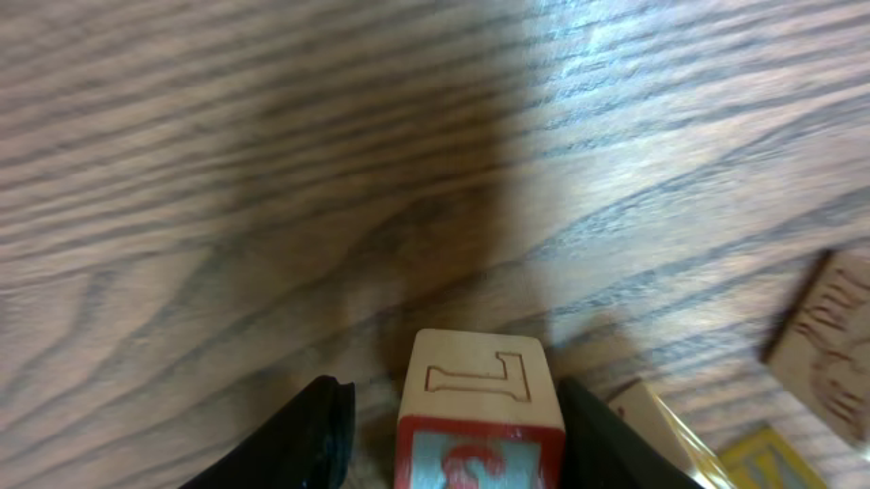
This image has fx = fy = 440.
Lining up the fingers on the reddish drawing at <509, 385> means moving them 1.5 centimeters right and 1.0 centimeters up.
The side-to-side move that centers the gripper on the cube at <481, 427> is 0.9 centimeters right.
